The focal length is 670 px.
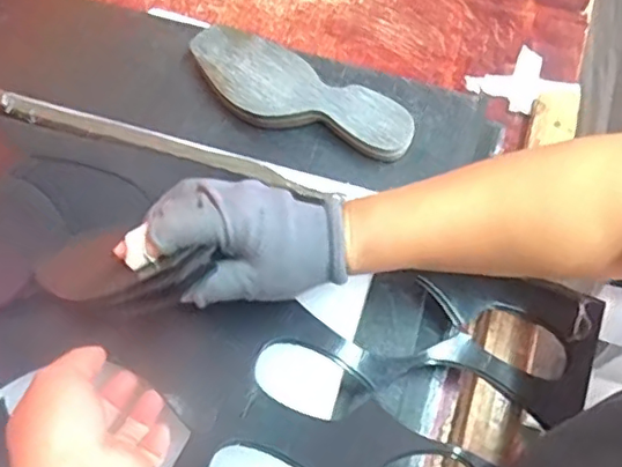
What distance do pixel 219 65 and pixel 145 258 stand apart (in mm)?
211

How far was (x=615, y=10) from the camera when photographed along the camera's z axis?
4.171 feet

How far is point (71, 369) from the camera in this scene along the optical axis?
329 millimetres

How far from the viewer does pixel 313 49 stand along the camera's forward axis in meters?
0.587

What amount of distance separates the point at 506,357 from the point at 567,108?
0.216 meters

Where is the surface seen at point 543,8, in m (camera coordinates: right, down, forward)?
(0.211, -0.203, 0.604)

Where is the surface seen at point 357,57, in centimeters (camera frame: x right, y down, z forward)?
(4.1, -15.3, 58.2)

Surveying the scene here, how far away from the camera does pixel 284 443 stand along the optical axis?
1.292 feet

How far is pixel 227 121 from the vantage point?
0.543m

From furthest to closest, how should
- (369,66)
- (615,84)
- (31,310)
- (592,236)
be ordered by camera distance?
(615,84) > (369,66) > (31,310) > (592,236)

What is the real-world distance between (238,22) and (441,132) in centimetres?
21.0

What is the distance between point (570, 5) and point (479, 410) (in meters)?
0.390

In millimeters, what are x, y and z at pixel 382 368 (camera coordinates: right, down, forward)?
(45, 85, 425)

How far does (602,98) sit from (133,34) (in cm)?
97.8

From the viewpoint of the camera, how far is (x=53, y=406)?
0.300m

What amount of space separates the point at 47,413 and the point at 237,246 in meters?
0.134

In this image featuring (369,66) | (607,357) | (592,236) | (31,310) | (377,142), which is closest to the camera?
(592,236)

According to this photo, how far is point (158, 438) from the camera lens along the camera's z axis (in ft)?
1.252

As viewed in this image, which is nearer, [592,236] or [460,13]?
[592,236]

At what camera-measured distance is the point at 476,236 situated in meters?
0.381

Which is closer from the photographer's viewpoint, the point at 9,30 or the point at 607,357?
the point at 9,30

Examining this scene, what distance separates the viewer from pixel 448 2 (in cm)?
61.5

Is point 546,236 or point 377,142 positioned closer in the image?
point 546,236
